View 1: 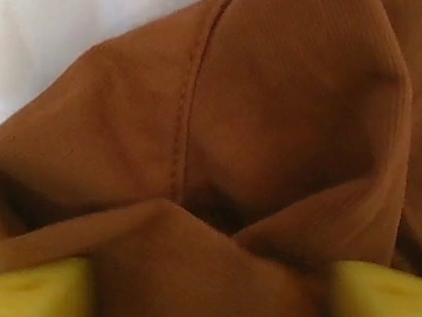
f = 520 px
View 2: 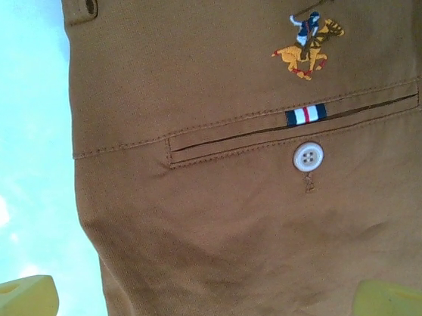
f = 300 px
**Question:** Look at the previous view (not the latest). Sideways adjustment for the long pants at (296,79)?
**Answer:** 1.7 cm to the right.

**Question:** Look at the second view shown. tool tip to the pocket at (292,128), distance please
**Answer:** Approx. 11.5 cm.

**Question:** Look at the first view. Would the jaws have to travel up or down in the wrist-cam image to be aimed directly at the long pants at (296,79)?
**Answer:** Up.

